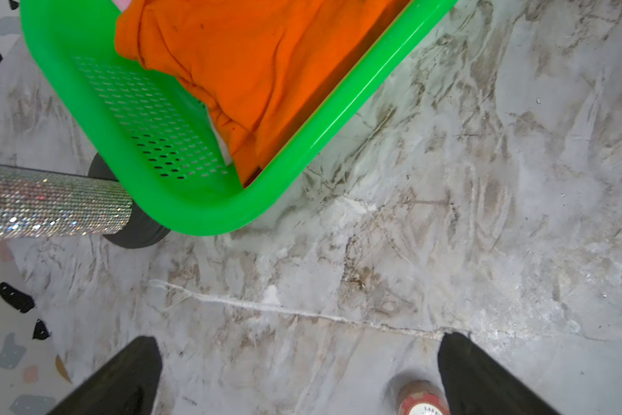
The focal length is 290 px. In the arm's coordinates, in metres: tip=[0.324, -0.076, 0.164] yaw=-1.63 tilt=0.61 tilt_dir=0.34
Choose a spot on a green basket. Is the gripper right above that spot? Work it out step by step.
Green basket: at (179, 213)
Where the gripper would land: (348, 264)
Gap right in the picture ≈ -0.094 m
Gap up in the picture ≈ 0.041 m
Picture right, in the arm's axes = (cos(yaw), sin(yaw)) = (cos(-1.63), sin(-1.63)) = (-0.059, -0.998)
Picture up, in the arm's axes = (-sin(yaw), cos(yaw)) = (0.998, -0.059)
Move = gap right · picture right + gap up · picture up = -0.094 · (-0.059, -0.998) + 0.041 · (0.998, -0.059) = (0.046, 0.091) m
Goal = tip + move = (0.324, -0.076) + (0.046, 0.091) = (0.370, 0.015) m
Distance to move = √(0.046² + 0.091²) = 0.102 m
Lined up (within 0.02 m)? 0.102 ≥ 0.02, so no
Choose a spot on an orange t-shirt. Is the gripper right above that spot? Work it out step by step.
Orange t-shirt: at (263, 22)
Where the gripper would land: (348, 264)
Gap right in the picture ≈ -0.058 m
Gap up in the picture ≈ 0.179 m
Picture right, in the arm's axes = (cos(yaw), sin(yaw)) = (cos(-1.63), sin(-1.63)) = (-0.059, -0.998)
Picture up, in the arm's axes = (-sin(yaw), cos(yaw)) = (0.998, -0.059)
Move = gap right · picture right + gap up · picture up = -0.058 · (-0.059, -0.998) + 0.179 · (0.998, -0.059) = (0.182, 0.047) m
Goal = tip + move = (0.324, -0.076) + (0.182, 0.047) = (0.506, -0.029) m
Distance to move = √(0.182² + 0.047²) = 0.188 m
Lined up (within 0.02 m)? 0.188 ≥ 0.02, so no
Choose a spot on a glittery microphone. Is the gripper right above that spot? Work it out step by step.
Glittery microphone: at (6, 203)
Where the gripper would land: (348, 264)
Gap right in the picture ≈ -0.161 m
Gap up in the picture ≈ 0.047 m
Picture right, in the arm's axes = (cos(yaw), sin(yaw)) = (cos(-1.63), sin(-1.63)) = (-0.059, -0.998)
Picture up, in the arm's axes = (-sin(yaw), cos(yaw)) = (0.998, -0.059)
Move = gap right · picture right + gap up · picture up = -0.161 · (-0.059, -0.998) + 0.047 · (0.998, -0.059) = (0.056, 0.158) m
Goal = tip + move = (0.324, -0.076) + (0.056, 0.158) = (0.380, 0.082) m
Distance to move = √(0.056² + 0.158²) = 0.168 m
Lined up (within 0.02 m)? 0.168 ≥ 0.02, so no
